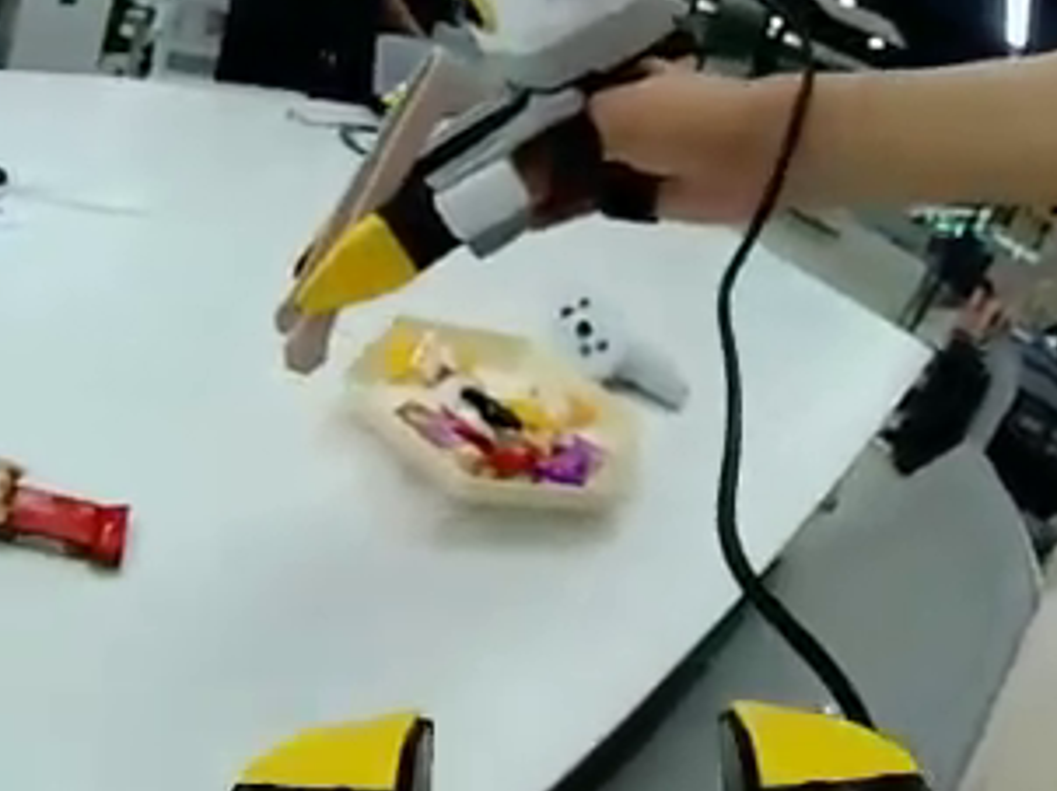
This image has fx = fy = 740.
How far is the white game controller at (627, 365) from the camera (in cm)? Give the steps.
Actual span ≈ 13.8 cm
Edges: (562, 313), (680, 407)
Apparent span = √((680 − 562)² + (407 − 313)²) = 151 px
Depth = focal length × actual span / apparent span = 740 × 13.8 / 151 = 67.6 cm
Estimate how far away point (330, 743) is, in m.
0.09
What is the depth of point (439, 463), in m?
0.41
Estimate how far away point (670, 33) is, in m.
0.28
